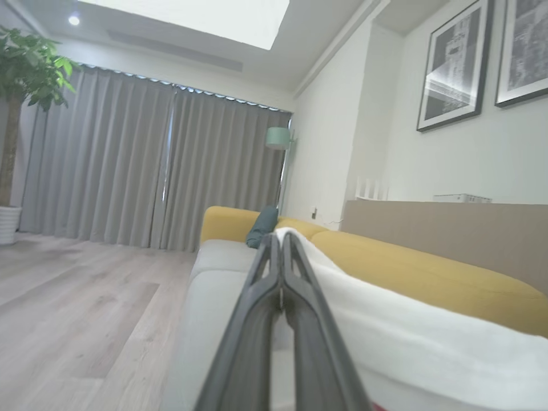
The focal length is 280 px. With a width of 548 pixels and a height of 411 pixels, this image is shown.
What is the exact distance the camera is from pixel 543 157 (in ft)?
3.266

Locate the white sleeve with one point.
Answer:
[427,343]

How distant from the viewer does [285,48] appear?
2.928 m

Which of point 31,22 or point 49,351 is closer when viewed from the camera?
point 49,351

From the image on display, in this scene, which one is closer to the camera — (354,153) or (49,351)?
(49,351)

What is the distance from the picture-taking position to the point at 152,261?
2832 millimetres

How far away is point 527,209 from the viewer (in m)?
0.790

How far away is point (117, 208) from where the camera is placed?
11.183 ft

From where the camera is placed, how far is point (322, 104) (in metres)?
2.776

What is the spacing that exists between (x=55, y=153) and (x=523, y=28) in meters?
4.177

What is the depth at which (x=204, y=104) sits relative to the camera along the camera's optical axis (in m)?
3.629

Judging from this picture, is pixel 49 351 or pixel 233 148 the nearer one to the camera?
pixel 49 351

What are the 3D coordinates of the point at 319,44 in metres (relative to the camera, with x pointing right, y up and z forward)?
(0.444, 1.580, 2.772)

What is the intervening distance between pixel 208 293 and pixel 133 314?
2.459 feet

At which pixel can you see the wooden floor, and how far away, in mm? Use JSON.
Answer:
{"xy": [27, 297], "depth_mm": 1579}

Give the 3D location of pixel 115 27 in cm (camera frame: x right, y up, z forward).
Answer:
(-167.4, 188.3, 297.7)

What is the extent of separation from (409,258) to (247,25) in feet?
8.407

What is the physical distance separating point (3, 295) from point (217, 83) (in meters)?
3.064

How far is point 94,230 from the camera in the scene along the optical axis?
335.1cm
